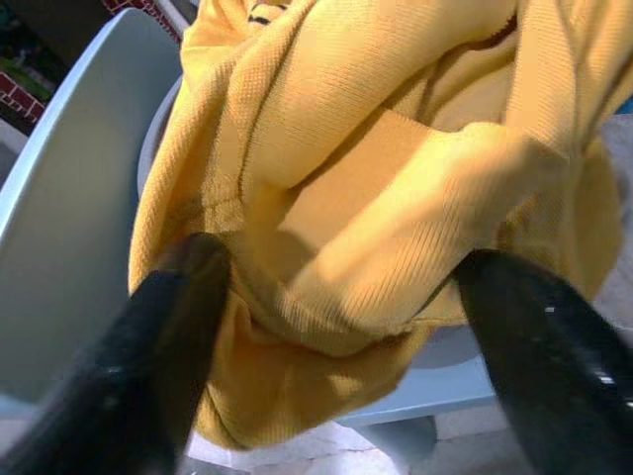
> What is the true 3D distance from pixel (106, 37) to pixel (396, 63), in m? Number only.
0.352
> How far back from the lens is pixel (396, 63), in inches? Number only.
4.4
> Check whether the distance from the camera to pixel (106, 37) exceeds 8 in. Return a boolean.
True
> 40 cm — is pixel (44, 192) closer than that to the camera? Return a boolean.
True
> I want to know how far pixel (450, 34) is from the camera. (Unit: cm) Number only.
11.4
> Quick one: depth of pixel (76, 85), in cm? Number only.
30.9
